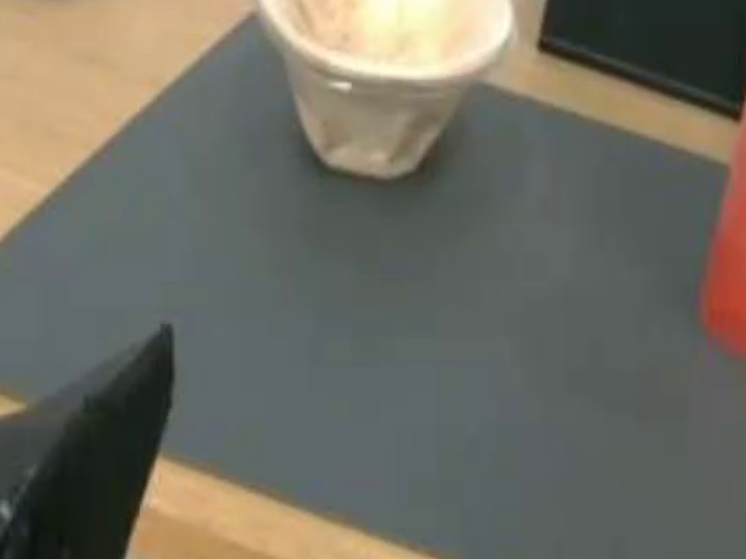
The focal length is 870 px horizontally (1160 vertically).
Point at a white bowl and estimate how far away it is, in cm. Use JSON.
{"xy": [386, 29], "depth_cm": 56.5}
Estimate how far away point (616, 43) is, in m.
0.70
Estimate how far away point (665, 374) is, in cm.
40.9
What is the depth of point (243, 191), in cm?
44.4
